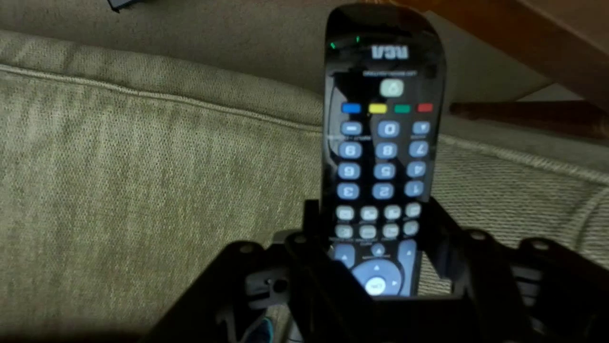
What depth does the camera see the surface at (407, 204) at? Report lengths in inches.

approx. 5.9 inches

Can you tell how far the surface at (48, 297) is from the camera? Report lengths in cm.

approx. 38.7 centimetres

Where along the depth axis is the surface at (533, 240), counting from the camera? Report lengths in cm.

approx. 12.1 centimetres

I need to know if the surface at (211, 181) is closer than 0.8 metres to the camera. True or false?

true

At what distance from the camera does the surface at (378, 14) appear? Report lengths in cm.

approx. 14.0 centimetres

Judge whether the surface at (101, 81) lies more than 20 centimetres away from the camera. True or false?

true

